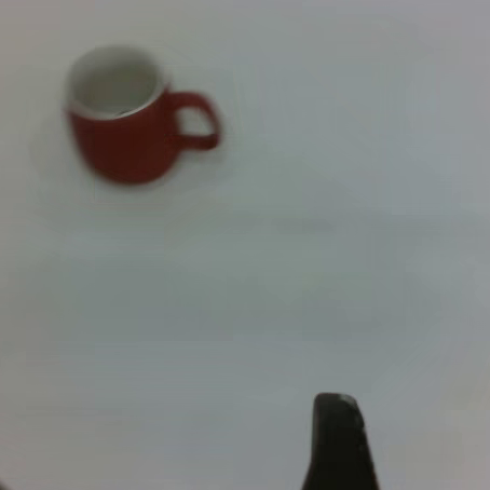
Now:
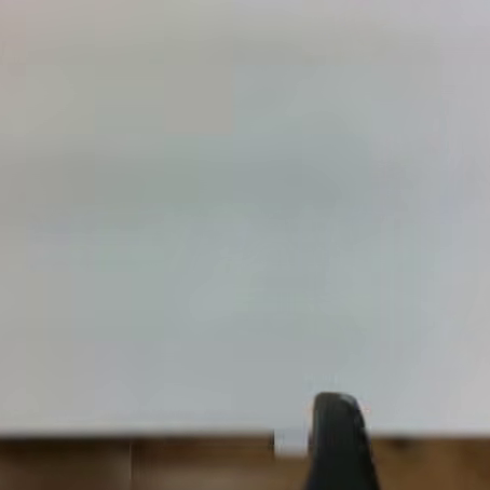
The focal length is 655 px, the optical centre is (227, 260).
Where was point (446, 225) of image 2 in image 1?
[477, 345]
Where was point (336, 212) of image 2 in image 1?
[372, 327]
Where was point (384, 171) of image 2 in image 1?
[418, 292]
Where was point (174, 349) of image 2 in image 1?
[216, 447]
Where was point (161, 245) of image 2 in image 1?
[209, 349]
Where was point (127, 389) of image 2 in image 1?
[170, 484]
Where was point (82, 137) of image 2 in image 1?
[145, 251]
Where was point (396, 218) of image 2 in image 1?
[430, 336]
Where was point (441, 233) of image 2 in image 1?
[474, 352]
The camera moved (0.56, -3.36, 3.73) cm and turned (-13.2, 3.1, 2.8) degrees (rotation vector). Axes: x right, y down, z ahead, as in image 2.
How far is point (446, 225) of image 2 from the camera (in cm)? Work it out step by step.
Match in image 1: (477, 345)
Lens distortion: small
With the camera's turn undone = (477, 345) rotated by (13.2, -3.1, -2.8) degrees = (437, 182)
Disparity in y = 182 - 225 = -43 px
Pixels from centre = 182 - 260 = -78 px
Depth = (focal length * move down - pixels from centre * move ahead) / disparity = (655 * (-3.36) - (-78) * 3.73) / (-43) = (-2200.8 - (-290.94)) / (-43) = -1909.86 / (-43) = 44.4 cm
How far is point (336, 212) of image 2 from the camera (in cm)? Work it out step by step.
Match in image 1: (372, 327)
Lens distortion: small
With the camera's turn undone = (372, 327) rotated by (13.2, -3.1, -2.8) degrees = (335, 169)
Disparity in y = 169 - 212 = -43 px
Pixels from centre = 169 - 260 = -91 px
Depth = (focal length * move down - pixels from centre * move ahead) / disparity = (655 * (-3.36) - (-91) * 3.73) / (-43) = (-2200.8 - (-339.43)) / (-43) = -1861.37 / (-43) = 43.3 cm
